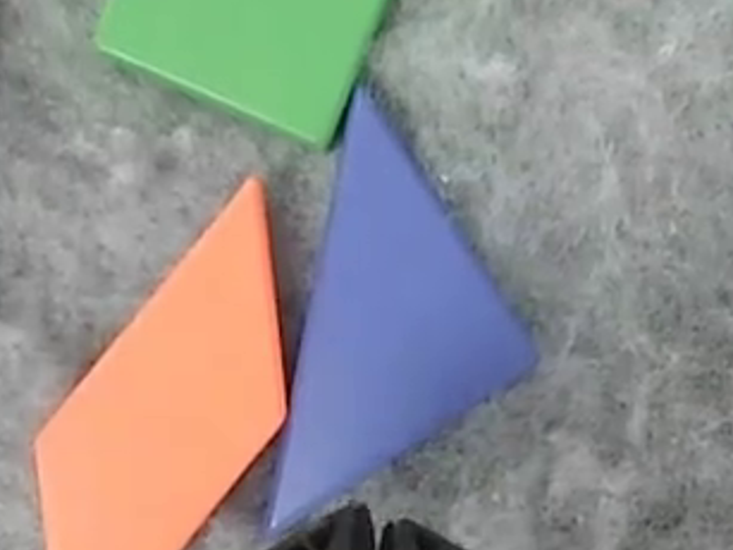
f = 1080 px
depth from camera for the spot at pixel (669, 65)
The spot at pixel (669, 65) sits about 169 millimetres away.
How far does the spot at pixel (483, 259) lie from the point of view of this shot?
Roughly 166 millimetres.
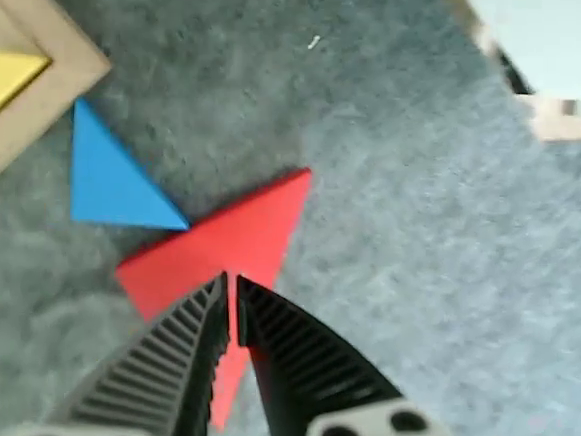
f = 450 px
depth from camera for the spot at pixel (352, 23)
The spot at pixel (352, 23) sits about 138 millimetres away.
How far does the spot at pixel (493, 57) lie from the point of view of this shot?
Roughly 149 millimetres.
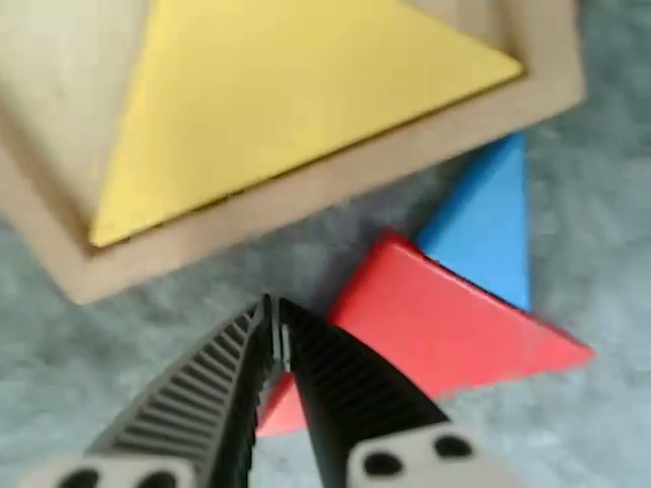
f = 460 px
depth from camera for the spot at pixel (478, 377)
The spot at pixel (478, 377) sits about 124 millimetres away.
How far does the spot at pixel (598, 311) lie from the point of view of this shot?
Roughly 127 millimetres.
